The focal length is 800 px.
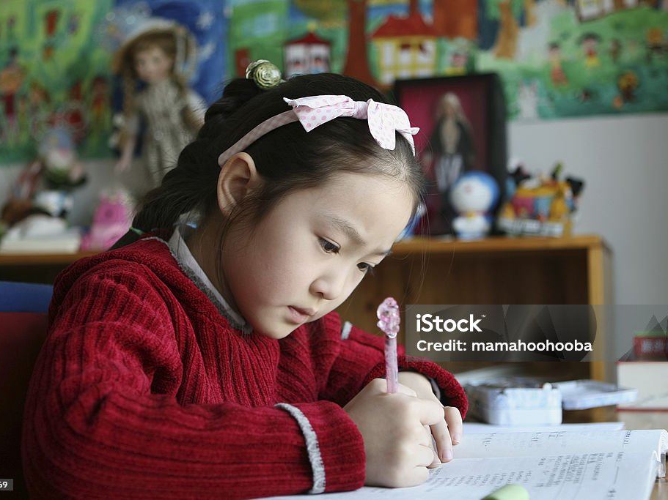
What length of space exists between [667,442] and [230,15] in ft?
5.53

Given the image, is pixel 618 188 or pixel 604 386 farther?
pixel 618 188

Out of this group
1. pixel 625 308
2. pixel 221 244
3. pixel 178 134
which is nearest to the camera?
pixel 221 244

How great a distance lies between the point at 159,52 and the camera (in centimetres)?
210

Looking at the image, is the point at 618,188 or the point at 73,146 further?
the point at 73,146

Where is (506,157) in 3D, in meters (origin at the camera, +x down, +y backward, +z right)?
(-0.21, -1.82, 0.39)

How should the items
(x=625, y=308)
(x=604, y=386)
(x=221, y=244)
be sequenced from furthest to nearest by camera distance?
1. (x=625, y=308)
2. (x=604, y=386)
3. (x=221, y=244)

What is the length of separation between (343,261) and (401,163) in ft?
0.41

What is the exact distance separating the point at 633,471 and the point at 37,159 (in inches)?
78.5

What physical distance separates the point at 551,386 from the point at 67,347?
2.30 ft

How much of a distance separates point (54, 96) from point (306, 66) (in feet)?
2.47

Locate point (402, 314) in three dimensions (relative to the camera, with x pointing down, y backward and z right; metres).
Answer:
(0.08, -0.98, 0.08)

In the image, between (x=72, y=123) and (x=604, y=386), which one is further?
(x=72, y=123)

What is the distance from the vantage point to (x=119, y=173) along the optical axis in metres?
2.17

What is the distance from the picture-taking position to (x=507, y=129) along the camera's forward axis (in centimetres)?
189

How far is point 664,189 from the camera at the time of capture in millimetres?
1812

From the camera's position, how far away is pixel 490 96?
6.01 ft

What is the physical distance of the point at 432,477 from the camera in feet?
2.05

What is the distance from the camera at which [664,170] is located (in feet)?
5.96

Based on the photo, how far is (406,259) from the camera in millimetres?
1794

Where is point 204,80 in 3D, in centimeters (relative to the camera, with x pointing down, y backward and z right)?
(-45, -210, -34)

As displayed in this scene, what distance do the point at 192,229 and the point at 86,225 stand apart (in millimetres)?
1481

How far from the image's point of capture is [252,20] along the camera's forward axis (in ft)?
6.81
